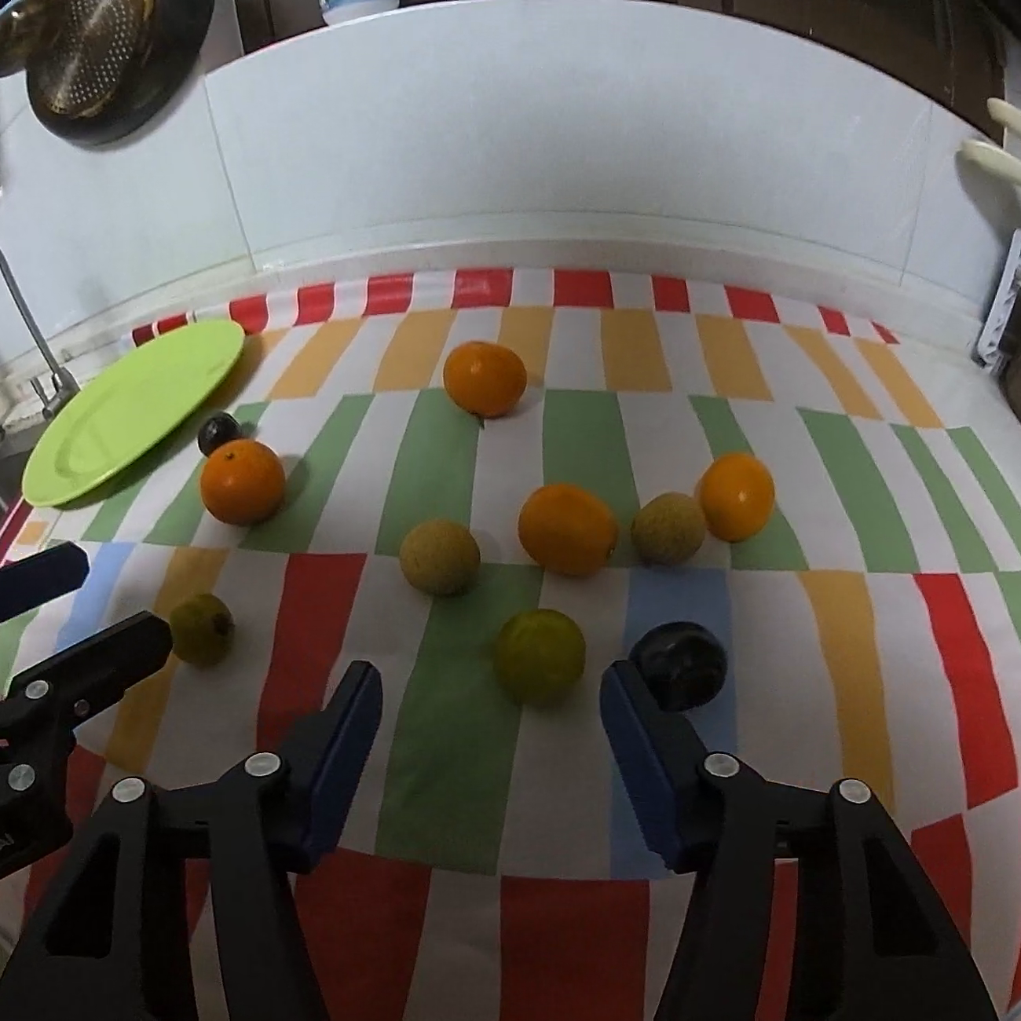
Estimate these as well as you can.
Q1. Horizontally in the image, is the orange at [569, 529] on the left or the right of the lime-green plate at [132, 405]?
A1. right

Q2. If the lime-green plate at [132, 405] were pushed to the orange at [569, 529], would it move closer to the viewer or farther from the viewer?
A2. closer

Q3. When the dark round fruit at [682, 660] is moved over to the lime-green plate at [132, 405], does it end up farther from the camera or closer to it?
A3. farther

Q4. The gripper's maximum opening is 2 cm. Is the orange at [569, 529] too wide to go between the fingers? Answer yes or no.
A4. yes

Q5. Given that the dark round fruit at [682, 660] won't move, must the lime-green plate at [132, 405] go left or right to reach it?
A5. right

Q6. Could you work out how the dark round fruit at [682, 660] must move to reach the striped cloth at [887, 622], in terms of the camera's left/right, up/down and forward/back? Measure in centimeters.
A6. 10.7 cm to the right; 0.1 cm up; 1.8 cm forward

